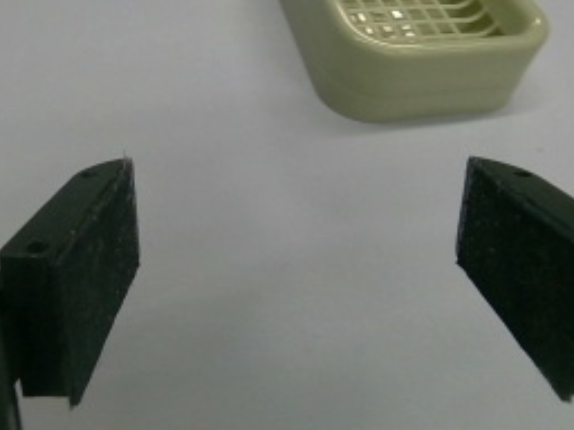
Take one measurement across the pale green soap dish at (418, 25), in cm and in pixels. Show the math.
Real size ≈ 9.9 cm
Edges: (283, 6), (534, 6)
Size in the image = 534 - 283 = 251 px
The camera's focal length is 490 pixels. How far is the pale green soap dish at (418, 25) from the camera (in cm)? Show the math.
Depth = focal length * real size / size in the image = 490 * 9.9 / 251 = 19.3 cm
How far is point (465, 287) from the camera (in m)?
0.148
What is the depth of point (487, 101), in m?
0.190
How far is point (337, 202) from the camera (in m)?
0.163
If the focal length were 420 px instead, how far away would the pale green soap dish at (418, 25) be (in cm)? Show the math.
Depth = focal length * real size / size in the image = 420 * 9.9 / 251 = 16.6 cm
